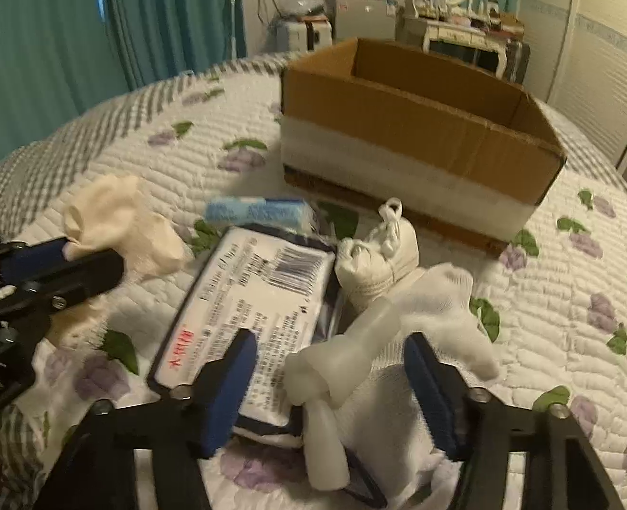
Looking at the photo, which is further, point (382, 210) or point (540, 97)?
point (540, 97)

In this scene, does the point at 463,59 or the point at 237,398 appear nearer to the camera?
the point at 237,398

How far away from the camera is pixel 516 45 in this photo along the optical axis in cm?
140.0

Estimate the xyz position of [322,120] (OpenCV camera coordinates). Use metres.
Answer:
(0.006, -0.097, 0.196)

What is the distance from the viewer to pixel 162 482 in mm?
43

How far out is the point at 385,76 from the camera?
0.302 metres

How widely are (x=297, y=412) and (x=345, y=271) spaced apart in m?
0.068

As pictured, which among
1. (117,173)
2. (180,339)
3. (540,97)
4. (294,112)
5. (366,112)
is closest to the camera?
(180,339)

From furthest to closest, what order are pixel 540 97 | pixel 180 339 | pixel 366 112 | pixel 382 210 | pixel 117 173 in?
pixel 540 97, pixel 117 173, pixel 366 112, pixel 382 210, pixel 180 339

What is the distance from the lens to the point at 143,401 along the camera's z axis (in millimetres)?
139

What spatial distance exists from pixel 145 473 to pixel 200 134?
342 mm

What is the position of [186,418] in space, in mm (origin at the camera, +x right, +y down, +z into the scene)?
(-35, 44, 65)

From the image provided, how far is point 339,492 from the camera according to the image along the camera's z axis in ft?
0.339

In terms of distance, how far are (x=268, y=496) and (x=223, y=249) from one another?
0.133 m

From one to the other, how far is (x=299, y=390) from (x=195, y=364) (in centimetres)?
5.1

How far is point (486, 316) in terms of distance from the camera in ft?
0.588

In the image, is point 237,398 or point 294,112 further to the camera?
point 294,112

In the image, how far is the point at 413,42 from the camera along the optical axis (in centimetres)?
152.8

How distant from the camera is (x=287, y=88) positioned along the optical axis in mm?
189

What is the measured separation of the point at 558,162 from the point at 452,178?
8.1cm

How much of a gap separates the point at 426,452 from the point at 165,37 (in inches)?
91.99

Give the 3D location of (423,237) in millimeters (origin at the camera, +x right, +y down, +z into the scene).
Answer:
(89, -15, 228)

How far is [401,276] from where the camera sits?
0.149m
